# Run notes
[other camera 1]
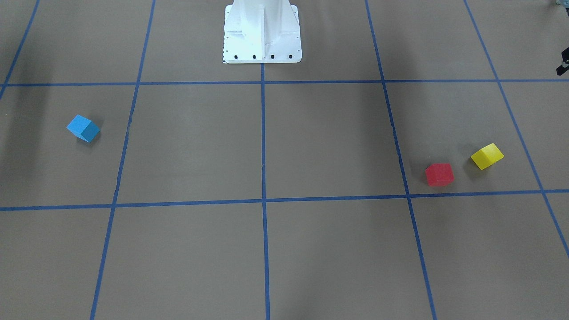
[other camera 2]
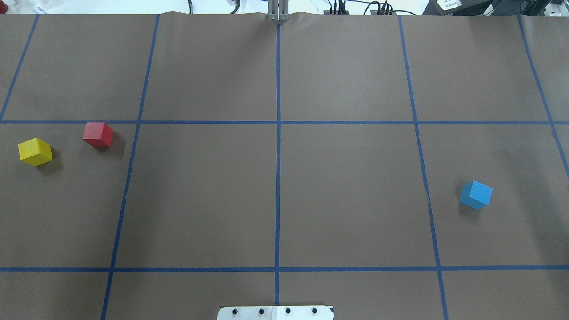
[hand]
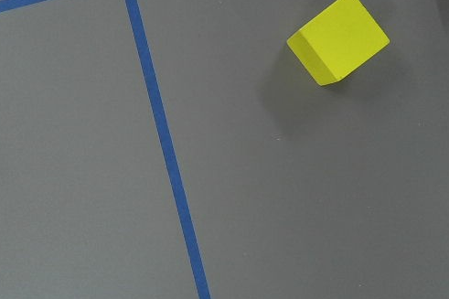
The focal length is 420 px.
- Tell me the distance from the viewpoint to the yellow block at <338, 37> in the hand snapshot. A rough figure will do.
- Roughly 319 mm.
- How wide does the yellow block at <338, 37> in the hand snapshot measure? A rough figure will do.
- Roughly 65 mm.
